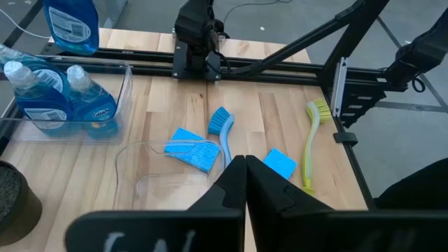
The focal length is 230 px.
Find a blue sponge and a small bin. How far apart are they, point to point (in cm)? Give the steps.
Blue sponge: pixel (277, 161), depth ≈ 48.3 cm
Small bin: pixel (109, 72), depth ≈ 56.7 cm
Gap in the image plane ≈ 45.5 cm
Depth gap = 56.7 − 48.3 = 8.4 cm
Total distance = √(gap in the image plane² + depth gap²) = √(45.5² + 8.4²) = 46.3 cm
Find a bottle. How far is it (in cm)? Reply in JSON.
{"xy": [71, 14], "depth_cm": 31.1}
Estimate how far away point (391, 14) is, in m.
2.915
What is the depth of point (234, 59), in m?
0.642
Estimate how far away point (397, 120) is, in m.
1.838
